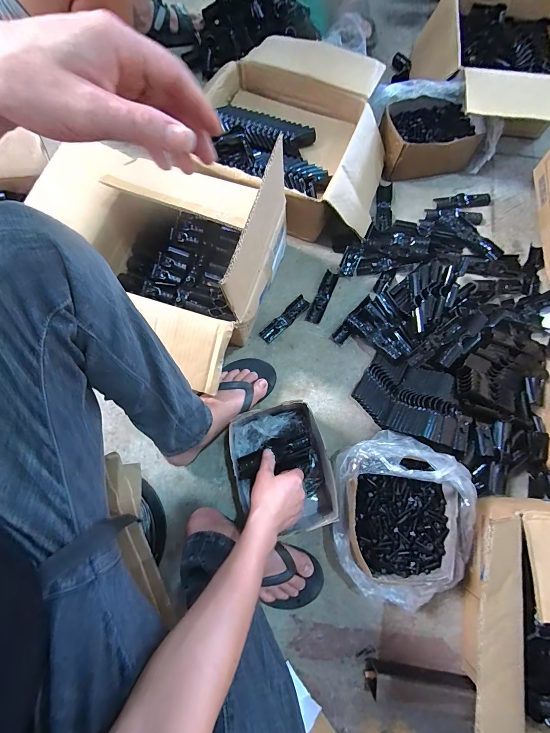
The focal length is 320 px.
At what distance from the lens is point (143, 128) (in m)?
0.204

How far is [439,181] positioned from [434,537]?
0.803m

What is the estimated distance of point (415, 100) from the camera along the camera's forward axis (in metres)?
0.722

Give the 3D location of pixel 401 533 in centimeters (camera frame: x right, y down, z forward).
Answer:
(21.5, 28.4, 54.1)

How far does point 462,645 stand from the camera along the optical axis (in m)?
0.546

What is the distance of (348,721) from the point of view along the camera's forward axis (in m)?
0.520

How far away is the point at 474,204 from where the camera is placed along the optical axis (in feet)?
2.481

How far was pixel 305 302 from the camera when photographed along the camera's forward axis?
0.696 metres

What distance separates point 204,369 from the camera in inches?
22.18

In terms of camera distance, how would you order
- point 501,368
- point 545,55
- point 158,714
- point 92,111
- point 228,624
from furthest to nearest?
1. point 545,55
2. point 501,368
3. point 228,624
4. point 158,714
5. point 92,111

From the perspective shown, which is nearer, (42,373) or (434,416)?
(42,373)

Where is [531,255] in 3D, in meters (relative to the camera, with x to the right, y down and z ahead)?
(0.590, -0.256, 0.731)

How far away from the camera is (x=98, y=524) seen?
1.261 feet

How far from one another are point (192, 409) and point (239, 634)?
29.1 cm

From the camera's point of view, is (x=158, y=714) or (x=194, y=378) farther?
(x=194, y=378)

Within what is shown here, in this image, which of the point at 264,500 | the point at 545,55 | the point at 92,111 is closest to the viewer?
the point at 92,111

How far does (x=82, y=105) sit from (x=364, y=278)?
61.7 centimetres

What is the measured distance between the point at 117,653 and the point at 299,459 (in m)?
0.340

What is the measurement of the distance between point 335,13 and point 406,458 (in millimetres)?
1137

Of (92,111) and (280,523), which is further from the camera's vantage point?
(280,523)

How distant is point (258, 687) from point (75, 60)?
0.548 metres

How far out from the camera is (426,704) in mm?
499

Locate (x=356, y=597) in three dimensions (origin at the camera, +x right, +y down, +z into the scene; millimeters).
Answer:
(144, 411, 564)
